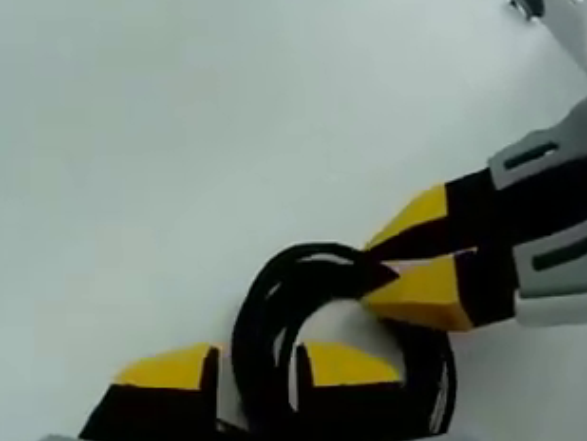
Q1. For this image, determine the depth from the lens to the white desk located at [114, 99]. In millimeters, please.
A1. Roughly 180 mm.

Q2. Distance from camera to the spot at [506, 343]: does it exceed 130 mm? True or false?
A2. True

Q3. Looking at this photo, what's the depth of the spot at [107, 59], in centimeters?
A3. 19.0 cm.

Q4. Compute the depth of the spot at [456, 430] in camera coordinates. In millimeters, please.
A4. Roughly 177 mm.

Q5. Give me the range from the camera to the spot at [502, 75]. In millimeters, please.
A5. The spot at [502, 75] sits about 480 mm away.

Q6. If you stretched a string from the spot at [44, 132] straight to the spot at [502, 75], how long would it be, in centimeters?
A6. roughly 54.6 cm

